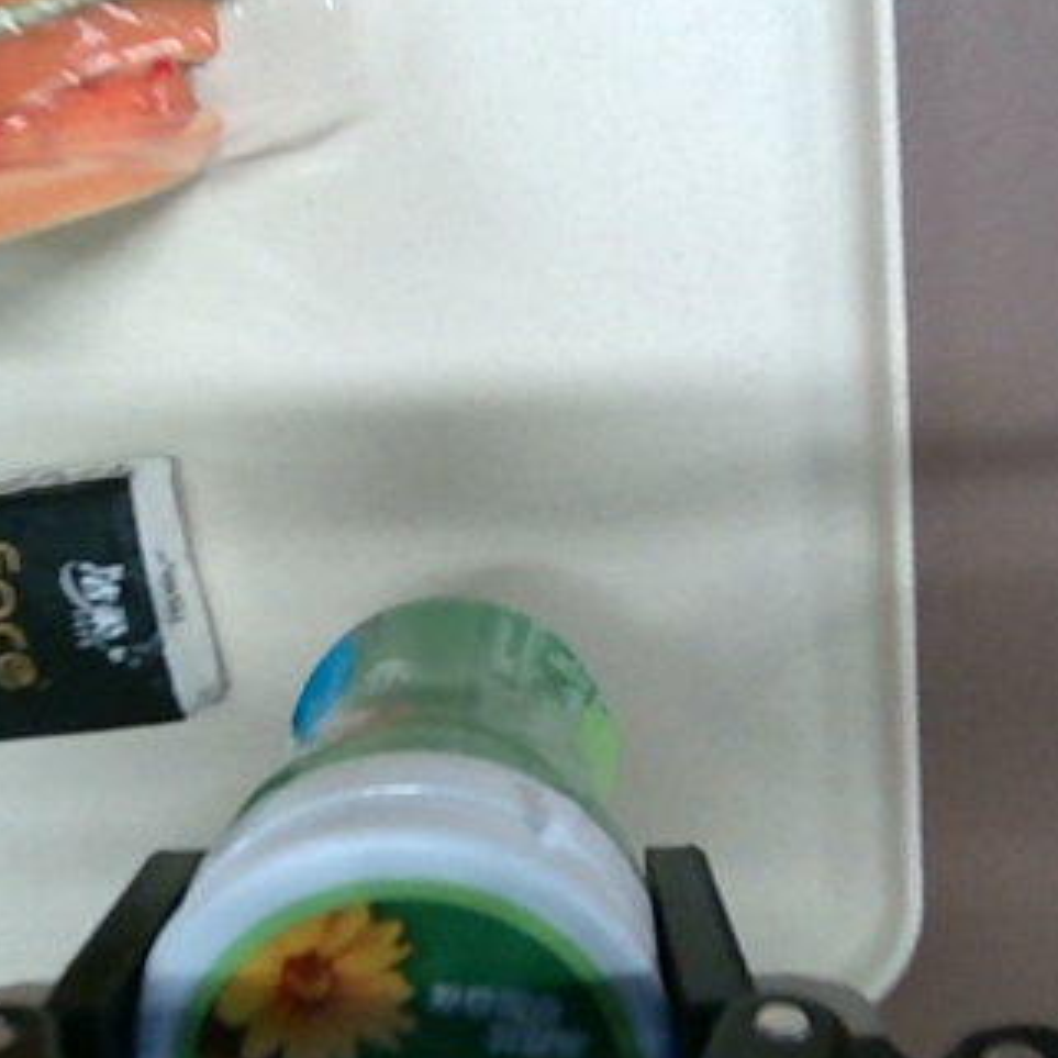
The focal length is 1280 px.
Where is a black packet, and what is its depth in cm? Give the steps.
Position in the image: (8, 608)
Endpoints: (0, 482), (39, 733)
Size in pixels = sqrt((39 - 0)^2 + (733 - 482)^2) = 254 px
Real size: about 5.5 cm
Depth = focal length * real size / size in pixels = 1280 * 5.5 / 254 = 27.7 cm
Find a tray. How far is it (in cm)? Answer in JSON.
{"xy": [548, 344], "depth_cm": 26.6}
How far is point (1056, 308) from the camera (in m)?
0.256
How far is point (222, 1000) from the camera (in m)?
0.119
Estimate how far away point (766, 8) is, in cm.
24.7
